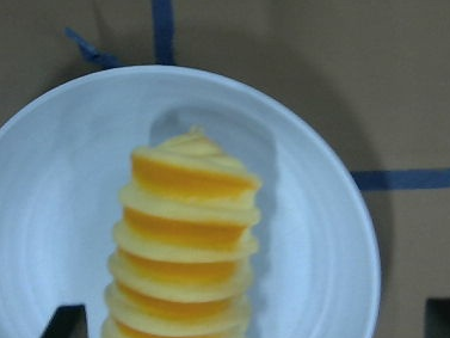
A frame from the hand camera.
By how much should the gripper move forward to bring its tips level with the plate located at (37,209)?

11.5 cm.

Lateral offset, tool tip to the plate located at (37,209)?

Left 9.8 cm.

